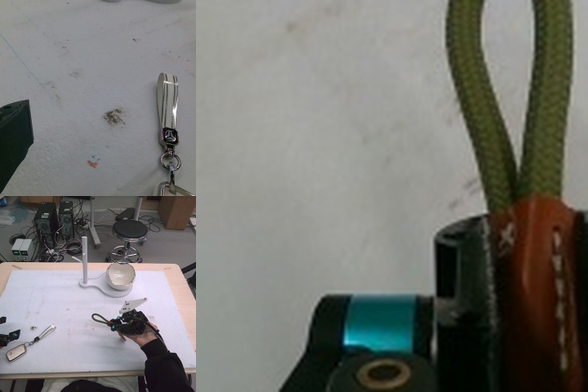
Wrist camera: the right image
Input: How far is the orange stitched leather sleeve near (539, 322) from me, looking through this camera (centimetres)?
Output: 9.2 cm
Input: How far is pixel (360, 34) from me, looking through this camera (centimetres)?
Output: 24.3 cm
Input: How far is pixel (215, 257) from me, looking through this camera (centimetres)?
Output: 20.2 cm
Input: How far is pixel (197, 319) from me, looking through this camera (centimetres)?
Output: 19.2 cm
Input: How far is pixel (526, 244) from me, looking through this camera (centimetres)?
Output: 9.8 cm
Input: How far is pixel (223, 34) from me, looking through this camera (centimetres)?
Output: 25.3 cm
